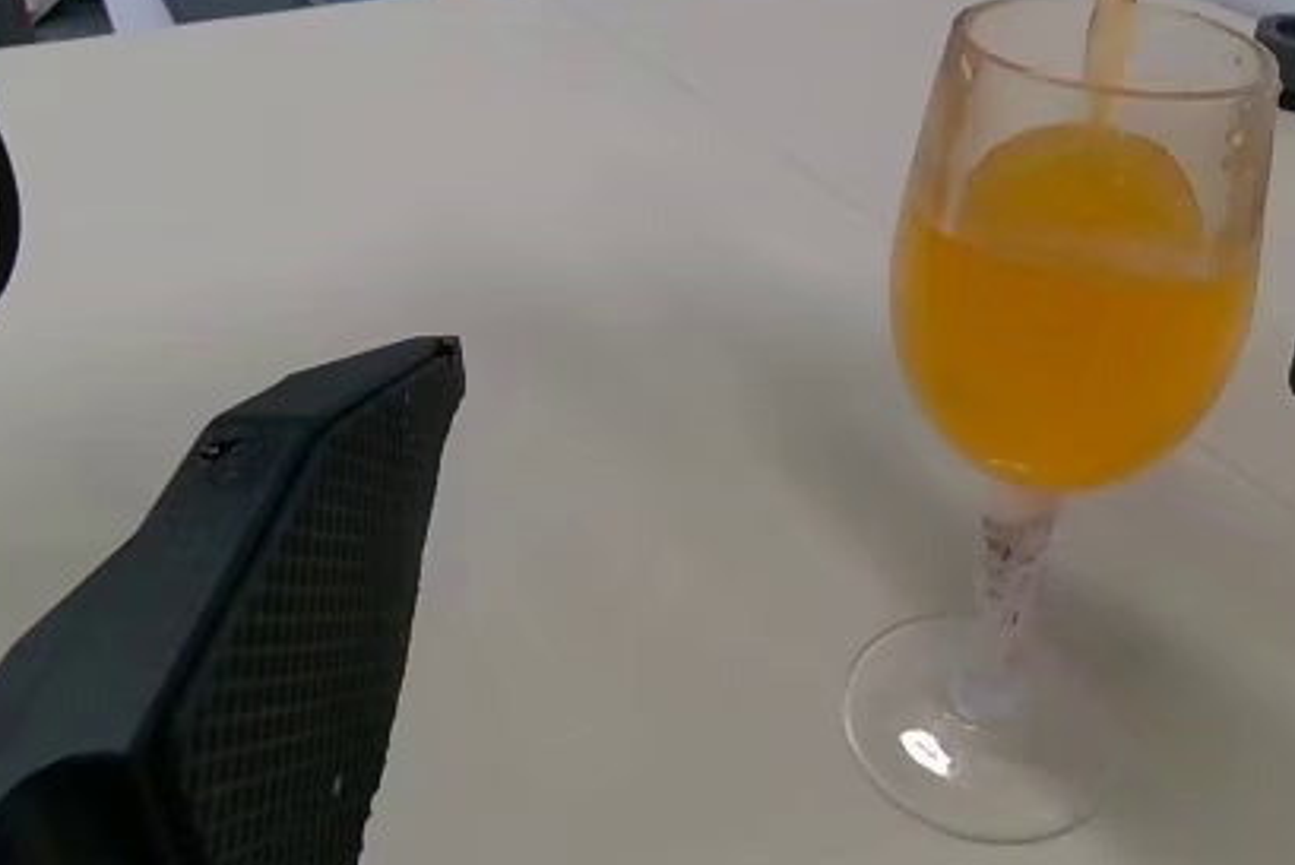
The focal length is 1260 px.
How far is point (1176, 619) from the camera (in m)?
0.334
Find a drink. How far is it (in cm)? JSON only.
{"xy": [1074, 305], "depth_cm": 22.8}
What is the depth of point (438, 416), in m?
0.099
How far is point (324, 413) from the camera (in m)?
0.079
